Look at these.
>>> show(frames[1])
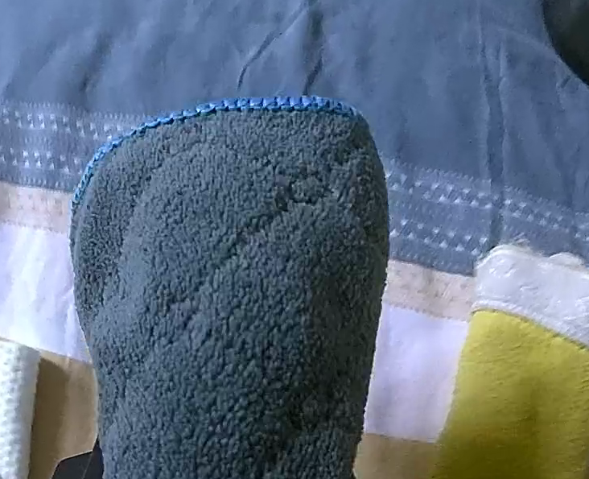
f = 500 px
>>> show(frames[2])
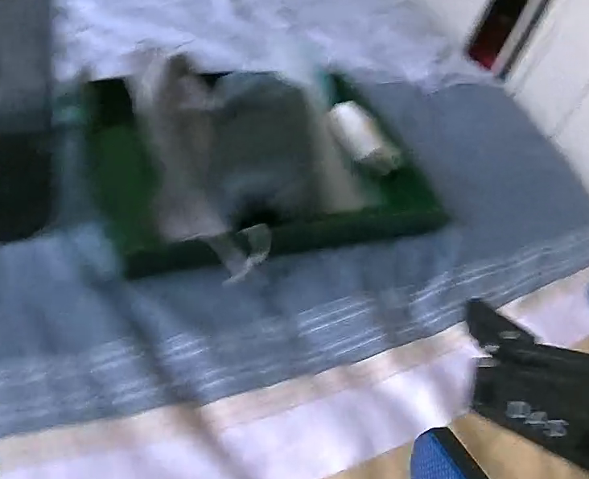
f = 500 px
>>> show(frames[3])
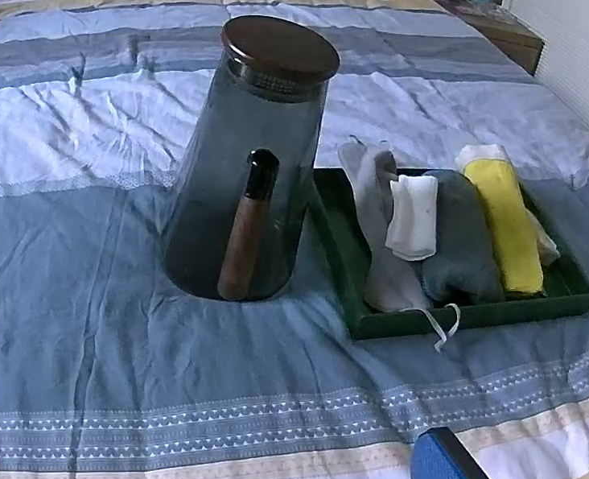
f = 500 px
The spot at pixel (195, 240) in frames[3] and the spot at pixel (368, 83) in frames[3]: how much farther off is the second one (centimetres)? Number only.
46.6

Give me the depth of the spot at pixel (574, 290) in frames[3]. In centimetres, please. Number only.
51.1

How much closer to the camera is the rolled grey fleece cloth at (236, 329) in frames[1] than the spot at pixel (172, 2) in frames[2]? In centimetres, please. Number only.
62.9

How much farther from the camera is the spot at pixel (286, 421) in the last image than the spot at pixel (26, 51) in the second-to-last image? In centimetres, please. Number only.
11.6

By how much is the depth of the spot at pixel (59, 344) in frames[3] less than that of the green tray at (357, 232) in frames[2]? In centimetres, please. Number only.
5.8

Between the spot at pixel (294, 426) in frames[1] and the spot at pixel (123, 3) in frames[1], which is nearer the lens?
spot at pixel (294, 426) in frames[1]

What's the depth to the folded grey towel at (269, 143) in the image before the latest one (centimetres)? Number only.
40.2

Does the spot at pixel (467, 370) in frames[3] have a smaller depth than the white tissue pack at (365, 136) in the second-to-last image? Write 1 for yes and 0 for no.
1

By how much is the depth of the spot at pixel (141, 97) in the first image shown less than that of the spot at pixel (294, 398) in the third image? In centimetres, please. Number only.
11.8

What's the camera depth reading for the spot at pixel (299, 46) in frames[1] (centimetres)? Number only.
28.0

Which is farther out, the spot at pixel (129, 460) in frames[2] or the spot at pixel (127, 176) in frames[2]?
spot at pixel (127, 176) in frames[2]

